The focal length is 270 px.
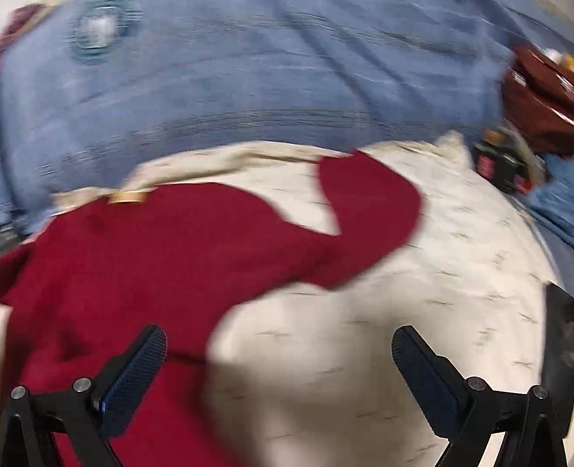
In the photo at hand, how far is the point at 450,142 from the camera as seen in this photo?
0.386 metres

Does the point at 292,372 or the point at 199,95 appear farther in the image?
the point at 199,95

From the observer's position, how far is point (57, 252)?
0.929 ft

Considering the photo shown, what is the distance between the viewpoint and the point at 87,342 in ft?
0.633

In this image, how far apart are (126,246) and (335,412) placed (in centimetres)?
28.5

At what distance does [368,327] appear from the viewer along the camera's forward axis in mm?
195

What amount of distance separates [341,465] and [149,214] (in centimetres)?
35.0

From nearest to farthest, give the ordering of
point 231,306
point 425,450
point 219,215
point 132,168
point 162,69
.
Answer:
point 425,450
point 231,306
point 219,215
point 162,69
point 132,168

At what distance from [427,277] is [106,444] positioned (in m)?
0.255

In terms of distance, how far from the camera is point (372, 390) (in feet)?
0.528

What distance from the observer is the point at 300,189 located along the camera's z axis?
0.337 m

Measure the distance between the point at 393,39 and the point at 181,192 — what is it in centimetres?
40.0

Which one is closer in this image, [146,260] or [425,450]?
[425,450]

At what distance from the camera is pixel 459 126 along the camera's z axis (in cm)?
37.3

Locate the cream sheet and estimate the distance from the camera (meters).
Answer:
[426, 299], 0.208 meters

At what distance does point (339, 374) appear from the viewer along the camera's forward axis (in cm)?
17.1

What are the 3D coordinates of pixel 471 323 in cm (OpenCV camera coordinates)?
(16.1, 7.5, 18.4)

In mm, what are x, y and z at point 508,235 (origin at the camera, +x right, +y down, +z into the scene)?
(272, -2, 247)
